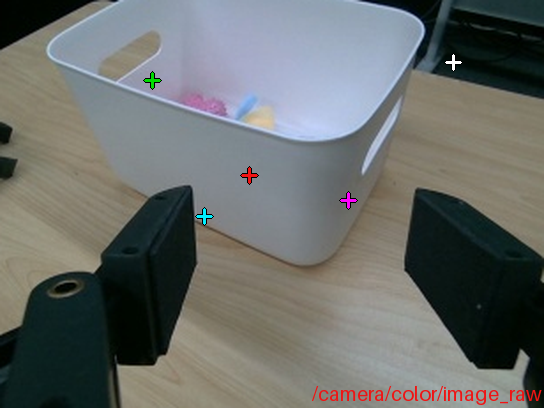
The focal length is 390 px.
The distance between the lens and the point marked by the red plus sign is 9.9 inches.
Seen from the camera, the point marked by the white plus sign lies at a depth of 66.9 inches.
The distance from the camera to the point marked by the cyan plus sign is 13.0 inches.
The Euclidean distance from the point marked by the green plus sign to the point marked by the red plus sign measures 8.5 inches.
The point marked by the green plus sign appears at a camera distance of 15.8 inches.
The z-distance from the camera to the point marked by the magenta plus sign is 10.6 inches.
